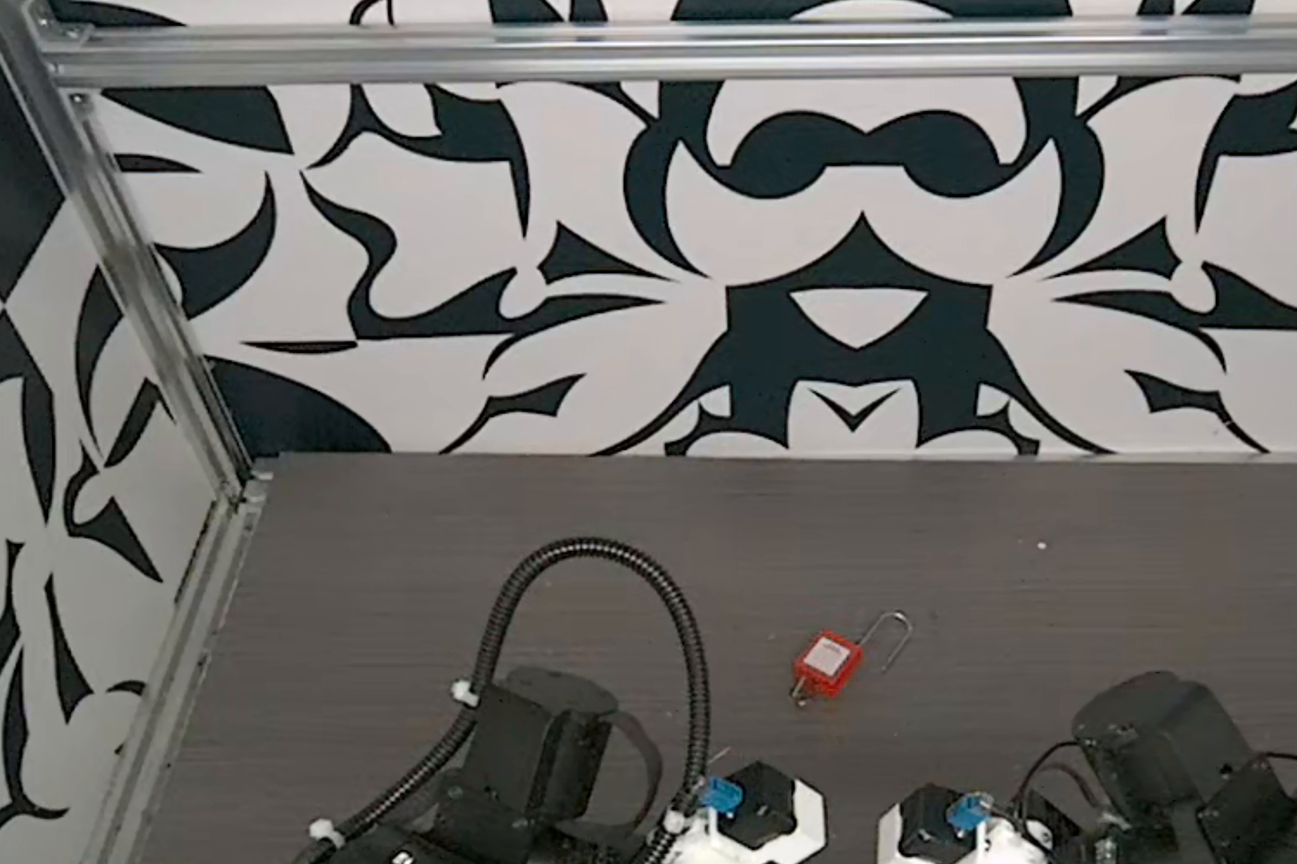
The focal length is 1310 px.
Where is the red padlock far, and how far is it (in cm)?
(830, 658), 108.1 cm
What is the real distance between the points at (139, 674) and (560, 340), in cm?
47.1
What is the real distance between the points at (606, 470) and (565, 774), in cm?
67.0
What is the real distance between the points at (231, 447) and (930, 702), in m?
0.712
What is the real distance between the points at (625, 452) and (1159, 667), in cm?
74.6
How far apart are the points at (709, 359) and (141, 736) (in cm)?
58.9
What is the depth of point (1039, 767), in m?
0.654
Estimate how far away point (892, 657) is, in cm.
109.5
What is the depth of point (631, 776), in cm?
64.8
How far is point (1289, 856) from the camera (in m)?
0.558
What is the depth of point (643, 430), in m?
1.265
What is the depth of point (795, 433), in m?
1.268
